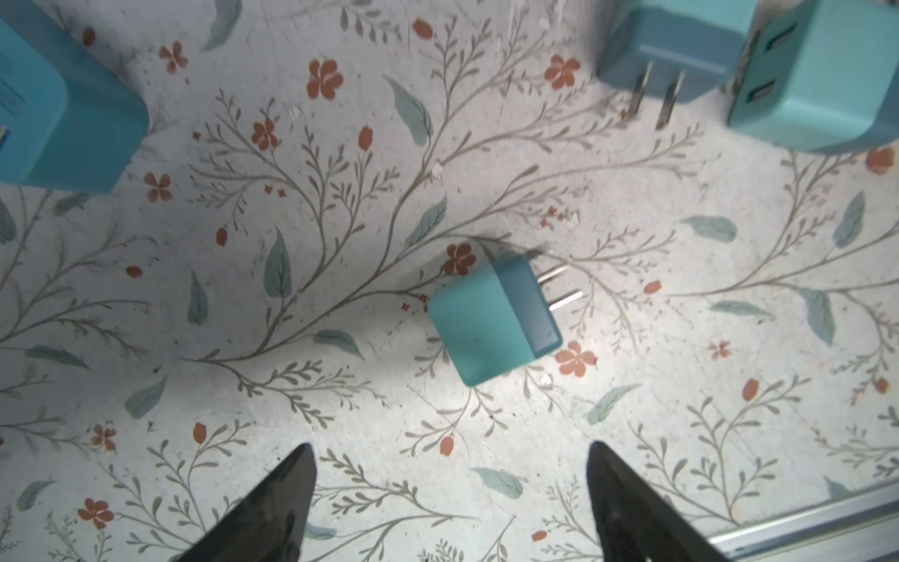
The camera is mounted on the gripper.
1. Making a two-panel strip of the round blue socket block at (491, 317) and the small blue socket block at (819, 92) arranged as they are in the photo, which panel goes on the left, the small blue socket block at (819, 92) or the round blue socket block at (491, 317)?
the round blue socket block
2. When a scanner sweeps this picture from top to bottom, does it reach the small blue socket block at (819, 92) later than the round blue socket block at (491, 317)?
no
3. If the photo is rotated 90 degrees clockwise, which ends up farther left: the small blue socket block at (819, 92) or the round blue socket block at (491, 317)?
the round blue socket block
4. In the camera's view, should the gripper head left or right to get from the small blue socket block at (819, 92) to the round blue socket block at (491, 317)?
left
